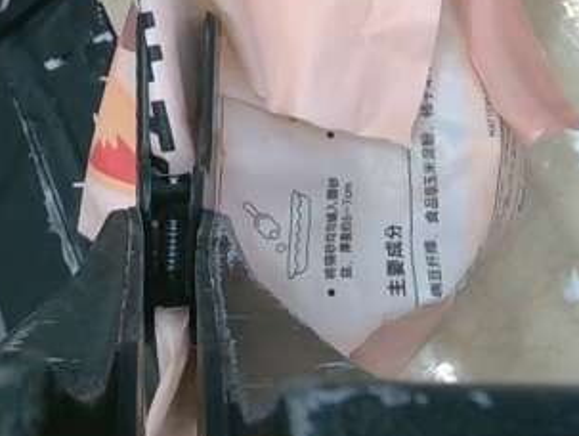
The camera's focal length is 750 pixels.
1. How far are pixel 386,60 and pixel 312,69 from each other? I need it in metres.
0.019 metres
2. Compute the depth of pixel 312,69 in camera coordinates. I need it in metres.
0.186 metres
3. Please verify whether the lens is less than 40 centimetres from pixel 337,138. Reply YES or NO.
YES
